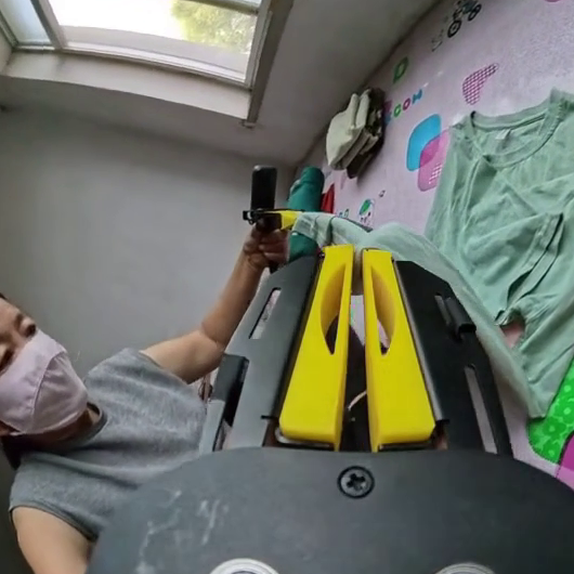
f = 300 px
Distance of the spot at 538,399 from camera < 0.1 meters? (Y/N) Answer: N
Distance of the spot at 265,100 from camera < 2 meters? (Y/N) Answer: Y
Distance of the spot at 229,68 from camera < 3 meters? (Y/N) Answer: Y
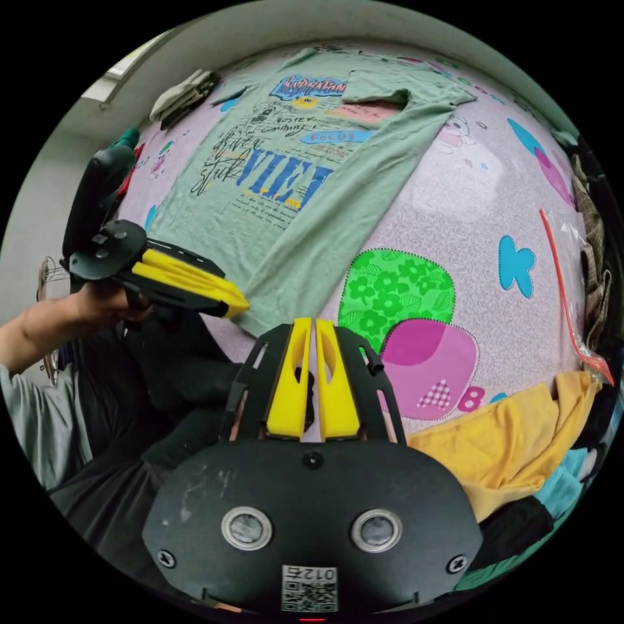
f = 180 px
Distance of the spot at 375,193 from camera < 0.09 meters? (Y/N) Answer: N
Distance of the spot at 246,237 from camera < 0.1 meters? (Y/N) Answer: N
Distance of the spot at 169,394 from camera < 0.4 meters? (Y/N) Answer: Y
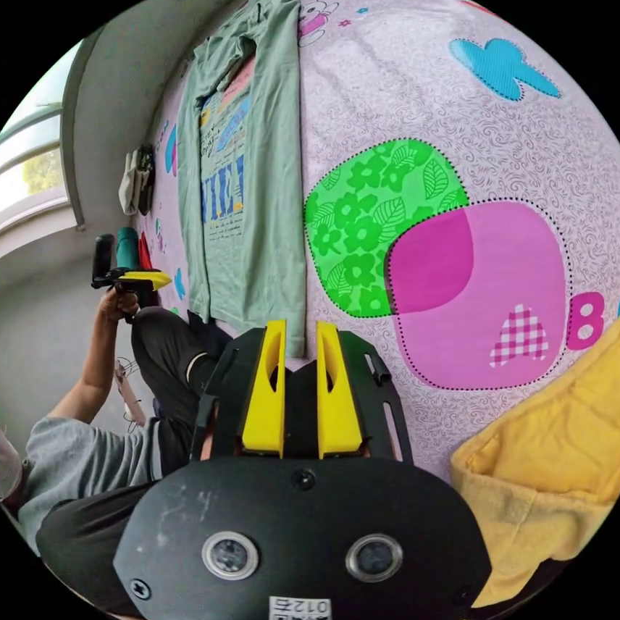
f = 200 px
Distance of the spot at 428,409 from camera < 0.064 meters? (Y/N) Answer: N
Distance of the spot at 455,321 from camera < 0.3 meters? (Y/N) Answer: Y
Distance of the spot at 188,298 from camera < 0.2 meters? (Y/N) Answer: N
